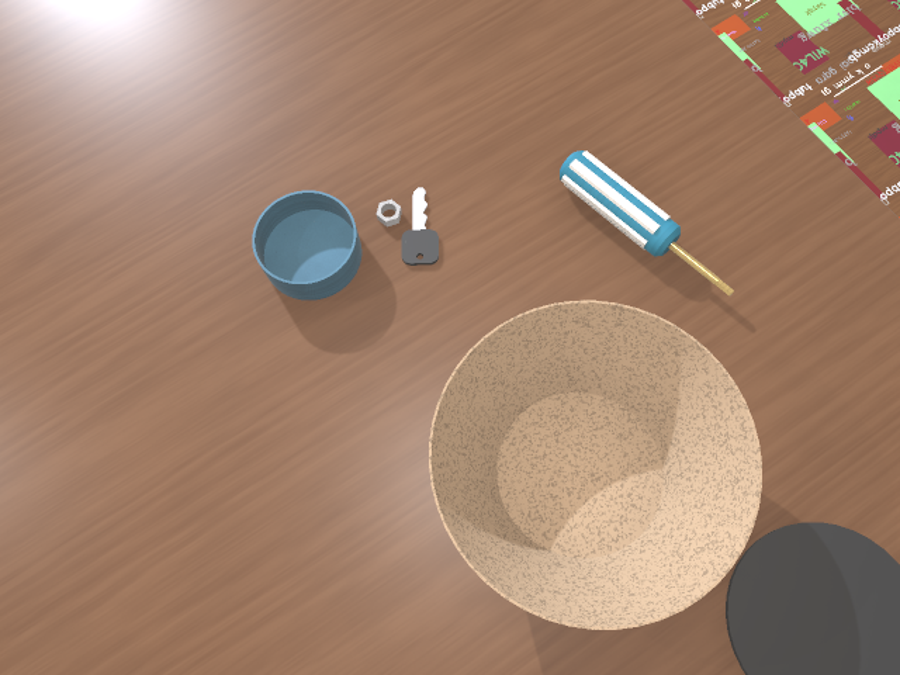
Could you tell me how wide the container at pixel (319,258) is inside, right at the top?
54 millimeters
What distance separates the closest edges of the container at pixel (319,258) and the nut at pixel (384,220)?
14 millimeters
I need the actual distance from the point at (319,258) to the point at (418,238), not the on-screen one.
57 millimeters
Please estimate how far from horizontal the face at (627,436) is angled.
0 deg
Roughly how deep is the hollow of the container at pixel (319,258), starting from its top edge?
19 millimeters
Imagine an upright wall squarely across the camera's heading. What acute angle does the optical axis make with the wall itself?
20 deg
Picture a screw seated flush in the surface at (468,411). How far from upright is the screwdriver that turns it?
58 deg
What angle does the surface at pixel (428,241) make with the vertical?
90 deg
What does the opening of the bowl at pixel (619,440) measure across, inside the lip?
146 millimeters
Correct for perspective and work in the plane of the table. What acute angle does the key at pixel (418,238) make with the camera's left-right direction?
90 deg
